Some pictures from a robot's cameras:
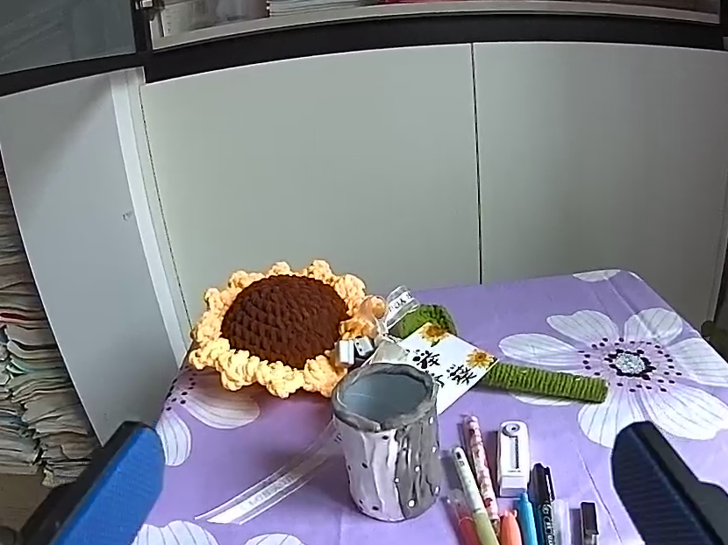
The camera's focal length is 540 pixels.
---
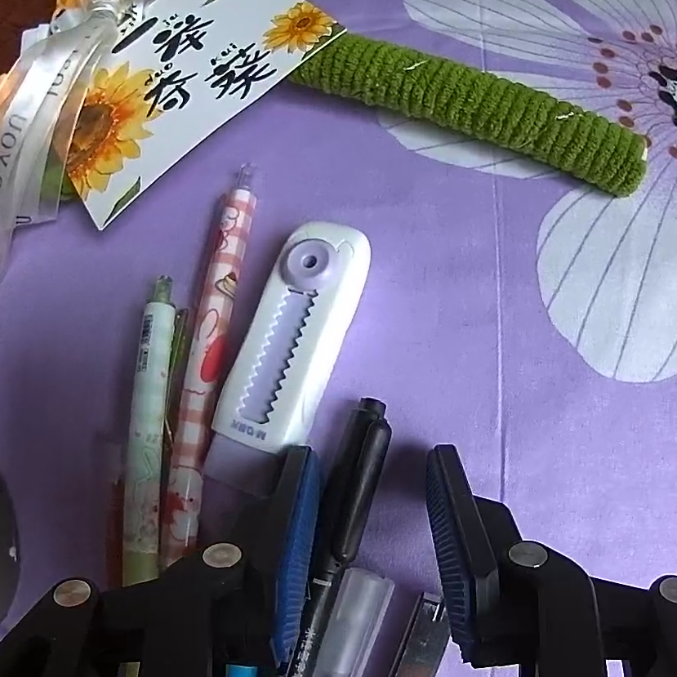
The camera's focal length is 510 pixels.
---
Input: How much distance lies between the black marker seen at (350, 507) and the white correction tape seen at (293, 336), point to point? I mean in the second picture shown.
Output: Around 4.7 centimetres, point to point.
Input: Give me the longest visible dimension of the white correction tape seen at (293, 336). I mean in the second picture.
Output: About 6.6 centimetres, I think.
